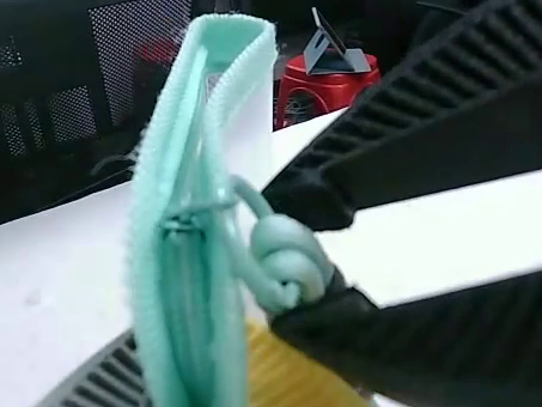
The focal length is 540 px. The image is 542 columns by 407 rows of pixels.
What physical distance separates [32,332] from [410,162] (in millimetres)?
322

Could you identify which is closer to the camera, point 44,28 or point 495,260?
point 495,260

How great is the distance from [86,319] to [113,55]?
31.5cm

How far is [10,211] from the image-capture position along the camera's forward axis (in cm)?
60.4

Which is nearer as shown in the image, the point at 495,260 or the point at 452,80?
the point at 452,80

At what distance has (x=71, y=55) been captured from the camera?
53.2 cm

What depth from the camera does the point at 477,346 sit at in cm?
7.0

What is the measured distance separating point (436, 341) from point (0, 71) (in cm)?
52.6

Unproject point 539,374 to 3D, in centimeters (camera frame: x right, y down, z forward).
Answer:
(3.0, 1.9, 6.4)

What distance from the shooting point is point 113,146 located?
654 mm

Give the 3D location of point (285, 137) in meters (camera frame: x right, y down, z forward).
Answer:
(0.016, -0.073, 0.594)

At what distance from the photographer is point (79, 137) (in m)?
0.61

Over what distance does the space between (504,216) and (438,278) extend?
10.2 centimetres

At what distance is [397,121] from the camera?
99mm

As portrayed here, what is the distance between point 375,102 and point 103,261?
13.82 inches

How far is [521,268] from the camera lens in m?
0.39

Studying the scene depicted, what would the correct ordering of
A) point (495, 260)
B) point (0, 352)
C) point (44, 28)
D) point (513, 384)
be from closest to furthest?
point (513, 384) → point (0, 352) → point (495, 260) → point (44, 28)

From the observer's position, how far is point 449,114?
0.306 ft

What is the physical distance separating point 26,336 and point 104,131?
13.14 inches

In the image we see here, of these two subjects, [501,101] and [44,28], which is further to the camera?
[44,28]

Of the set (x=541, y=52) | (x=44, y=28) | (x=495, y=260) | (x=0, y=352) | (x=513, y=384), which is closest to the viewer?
(x=513, y=384)

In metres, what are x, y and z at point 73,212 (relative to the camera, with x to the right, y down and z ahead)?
(-0.178, 0.008, 0.475)

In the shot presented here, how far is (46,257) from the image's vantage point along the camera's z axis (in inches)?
16.50
